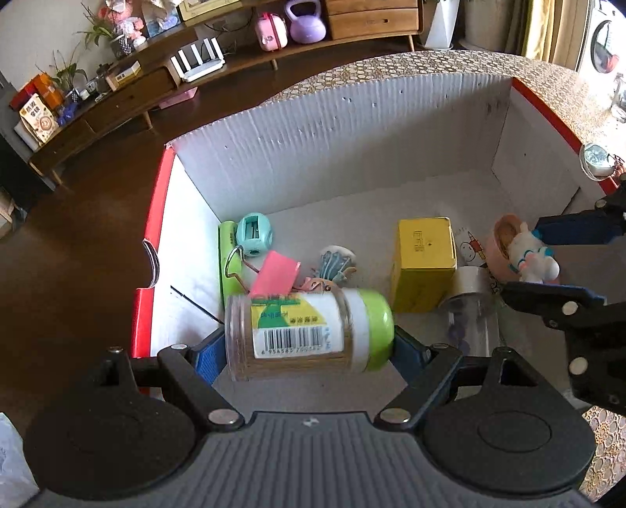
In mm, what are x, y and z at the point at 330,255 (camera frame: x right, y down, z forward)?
(14, -3, 211)

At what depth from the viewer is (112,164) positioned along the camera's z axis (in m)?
1.350

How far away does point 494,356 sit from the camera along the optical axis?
0.275ft

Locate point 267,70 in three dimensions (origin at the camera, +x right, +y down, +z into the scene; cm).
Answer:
(-25.2, -109.7, 143.2)

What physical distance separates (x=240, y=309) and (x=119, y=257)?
46.06 inches

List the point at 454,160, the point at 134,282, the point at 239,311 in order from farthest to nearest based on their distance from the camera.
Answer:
1. the point at 134,282
2. the point at 454,160
3. the point at 239,311

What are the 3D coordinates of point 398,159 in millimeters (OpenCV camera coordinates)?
(74, -85, 230)

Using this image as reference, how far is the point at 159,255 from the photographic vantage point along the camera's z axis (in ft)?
0.482

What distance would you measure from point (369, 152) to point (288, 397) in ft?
0.645

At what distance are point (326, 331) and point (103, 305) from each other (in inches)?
45.90

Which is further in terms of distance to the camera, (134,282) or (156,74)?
(156,74)

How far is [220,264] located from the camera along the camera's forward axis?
9.51 inches

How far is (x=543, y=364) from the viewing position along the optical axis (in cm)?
15.4

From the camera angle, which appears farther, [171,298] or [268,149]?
[268,149]

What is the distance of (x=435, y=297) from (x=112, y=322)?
3.645 feet

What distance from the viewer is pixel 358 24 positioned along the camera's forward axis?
43.72 inches

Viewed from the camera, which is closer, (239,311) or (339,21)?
(239,311)

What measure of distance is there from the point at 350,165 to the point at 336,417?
0.681ft

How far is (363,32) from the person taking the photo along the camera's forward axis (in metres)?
1.156

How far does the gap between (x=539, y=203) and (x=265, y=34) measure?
4.800 feet

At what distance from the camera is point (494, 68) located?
0.352 m

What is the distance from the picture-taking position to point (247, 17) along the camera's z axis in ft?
4.009

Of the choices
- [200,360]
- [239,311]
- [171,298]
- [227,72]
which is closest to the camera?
[200,360]
